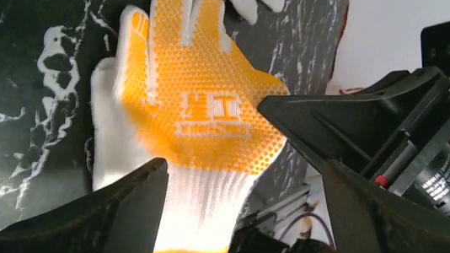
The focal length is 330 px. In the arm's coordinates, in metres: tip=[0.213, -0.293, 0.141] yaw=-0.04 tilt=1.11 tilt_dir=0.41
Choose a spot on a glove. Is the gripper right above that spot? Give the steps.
Glove: pixel (186, 95)
Going straight down, the gripper lands at: (67, 109)
Error right in the picture ≈ 0.059 m
Error up in the picture ≈ -0.002 m
Picture right, in the arm's axes = (cos(yaw), sin(yaw)) = (cos(-0.04), sin(-0.04)) = (0.999, -0.040)
Picture up, in the arm's axes = (-sin(yaw), cos(yaw)) = (0.040, 0.999)
Move = error right × picture right + error up × picture up = 0.059 × (0.999, -0.040) + (-0.002) × (0.040, 0.999) = (0.059, -0.004) m
Goal = tip + move = (0.213, -0.293) + (0.059, -0.004) = (0.272, -0.297) m
Length of the move = √(0.059² + (-0.004)²) = 0.059 m
Lined up (within 0.02 m)? 0.059 ≥ 0.02, so no
